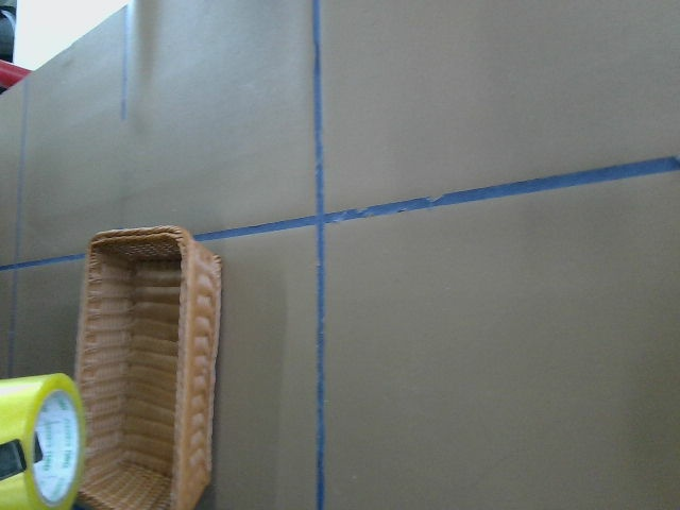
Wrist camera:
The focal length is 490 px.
What's the camera's distance to the spot at pixel [91, 181]? Use inches. -> 32.5 in
Can you see whether the spot at pixel [419, 327] or the spot at pixel [254, 264] is farther from the camera? -> The spot at pixel [254, 264]
Distance of the spot at pixel [510, 48] from camera < 7 in? -> No
What's the depth to the spot at pixel [476, 116]? Use inches. -> 16.3 in
Report the depth value at the spot at pixel [521, 186]. Use inches. -> 15.2 in
Next, the distance between the spot at pixel [510, 48] and the spot at pixel [476, 116]. Use inches. -> 2.3 in
Could you estimate how far the spot at pixel [567, 159] is from the camera? Use inches. -> 14.4 in
